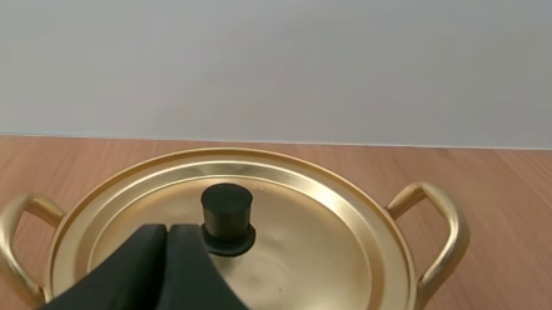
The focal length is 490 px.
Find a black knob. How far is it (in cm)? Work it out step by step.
Pixel: (229, 234)
Edges: (227, 182), (230, 256)
Span in the image = √((230 - 227)² + (256 - 182)²) = 74 px
Physical span ≈ 3.3 cm
Distance from the camera = focal length · physical span / span in the image = 490 · 3.3 / 74 = 21.9 cm
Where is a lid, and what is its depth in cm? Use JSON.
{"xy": [327, 273], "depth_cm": 21.6}
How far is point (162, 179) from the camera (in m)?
0.28
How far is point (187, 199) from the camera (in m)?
0.27
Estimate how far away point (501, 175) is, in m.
0.41
